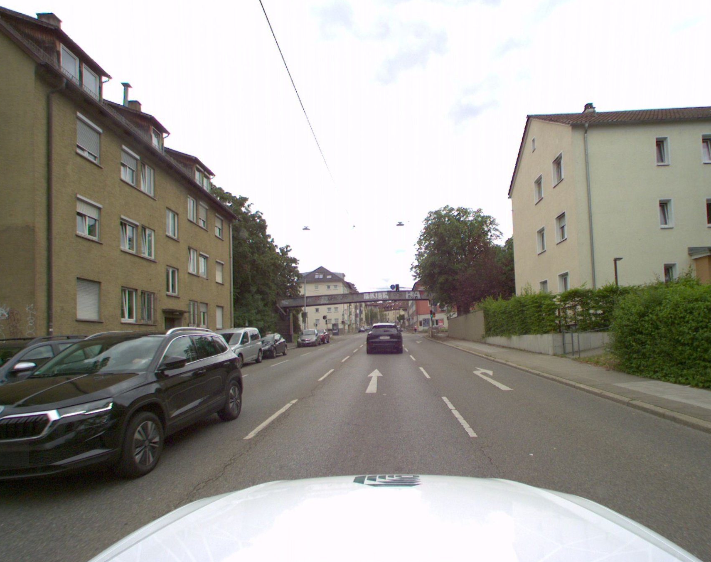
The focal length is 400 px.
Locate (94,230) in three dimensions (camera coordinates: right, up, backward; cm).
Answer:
(-950, 175, -1573)

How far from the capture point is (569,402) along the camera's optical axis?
721cm

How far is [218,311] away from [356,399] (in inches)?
775

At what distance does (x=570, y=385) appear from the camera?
8894mm

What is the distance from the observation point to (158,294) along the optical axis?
19.3m

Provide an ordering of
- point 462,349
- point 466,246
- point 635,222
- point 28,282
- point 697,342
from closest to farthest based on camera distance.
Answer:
point 697,342 → point 28,282 → point 635,222 → point 462,349 → point 466,246

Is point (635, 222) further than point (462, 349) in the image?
No

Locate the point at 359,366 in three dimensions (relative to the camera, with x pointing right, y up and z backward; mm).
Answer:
(192, -3246, -15180)

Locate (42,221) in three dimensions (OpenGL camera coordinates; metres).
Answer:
(-9.53, 1.72, -13.29)

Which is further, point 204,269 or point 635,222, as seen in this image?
point 204,269

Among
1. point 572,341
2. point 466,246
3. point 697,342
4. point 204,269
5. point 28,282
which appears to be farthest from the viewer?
point 466,246

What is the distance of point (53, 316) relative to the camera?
13302 mm

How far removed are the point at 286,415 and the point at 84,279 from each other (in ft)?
37.3

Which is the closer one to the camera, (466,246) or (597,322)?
(597,322)

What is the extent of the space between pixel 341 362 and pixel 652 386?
11.3m

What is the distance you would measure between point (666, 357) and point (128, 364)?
10589 millimetres

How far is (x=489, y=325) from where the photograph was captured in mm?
25312

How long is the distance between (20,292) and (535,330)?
18.6 meters

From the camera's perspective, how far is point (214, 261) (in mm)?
25647

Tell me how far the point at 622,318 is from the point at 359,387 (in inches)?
272

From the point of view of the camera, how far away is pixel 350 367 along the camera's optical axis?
14.7 meters

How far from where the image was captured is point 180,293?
2128 centimetres

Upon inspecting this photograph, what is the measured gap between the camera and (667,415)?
18.8 feet
